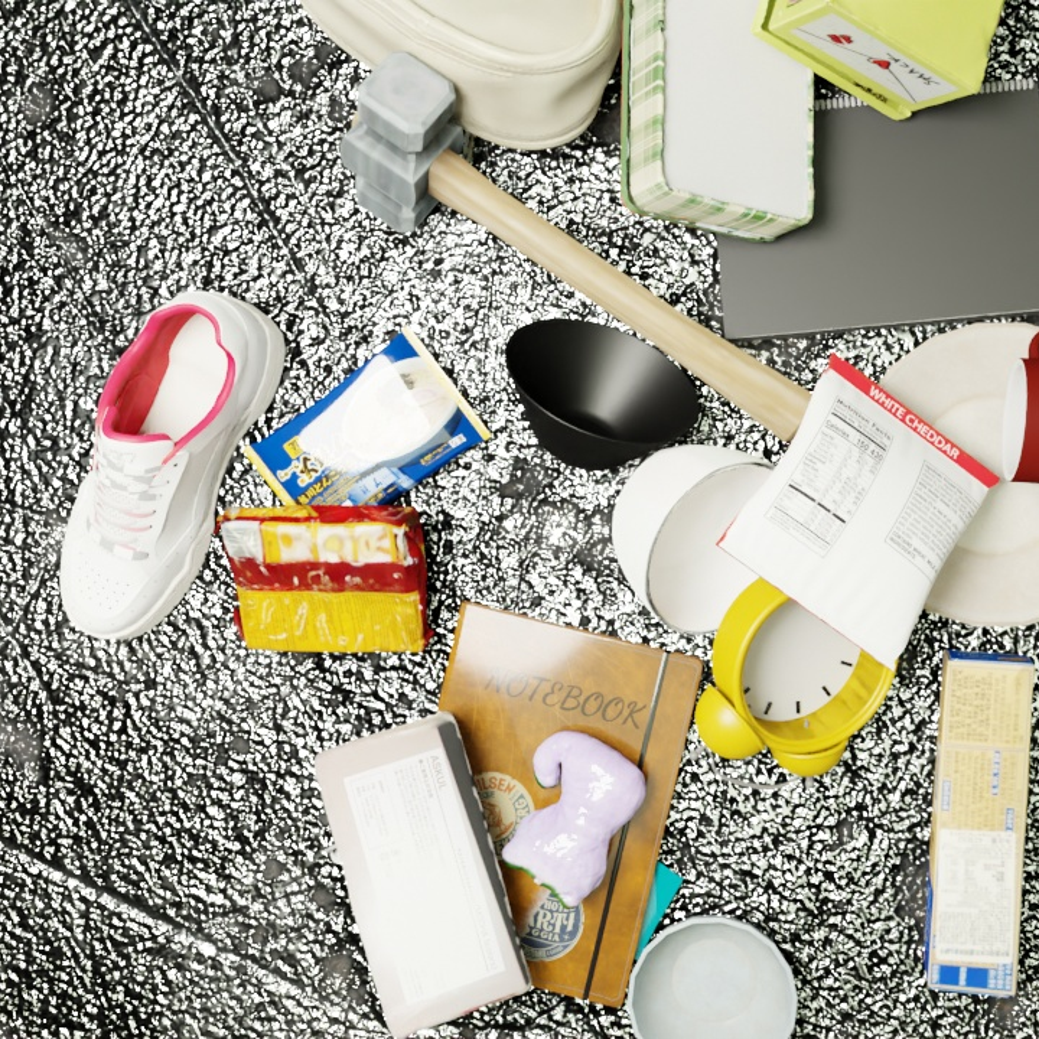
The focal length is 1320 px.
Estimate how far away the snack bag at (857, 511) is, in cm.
77.9
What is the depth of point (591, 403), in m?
0.79
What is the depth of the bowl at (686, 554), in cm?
80.6
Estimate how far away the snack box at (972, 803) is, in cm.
82.8
